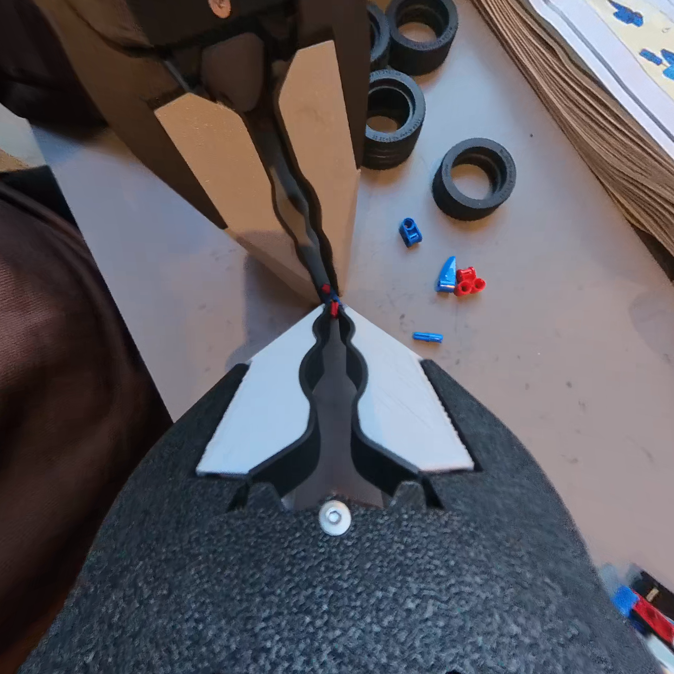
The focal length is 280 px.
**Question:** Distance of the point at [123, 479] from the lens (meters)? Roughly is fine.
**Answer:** The point at [123, 479] sits about 0.17 meters away.

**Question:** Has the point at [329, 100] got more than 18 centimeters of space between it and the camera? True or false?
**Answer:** False

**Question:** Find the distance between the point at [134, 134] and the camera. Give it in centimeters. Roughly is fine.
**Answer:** The camera is 9 centimeters from the point at [134, 134].

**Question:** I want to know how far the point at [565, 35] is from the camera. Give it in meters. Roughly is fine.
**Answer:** 0.15 meters from the camera.

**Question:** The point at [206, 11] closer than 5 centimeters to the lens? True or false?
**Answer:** False

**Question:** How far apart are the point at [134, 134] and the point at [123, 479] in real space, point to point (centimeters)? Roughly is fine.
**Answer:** Roughly 18 centimeters.

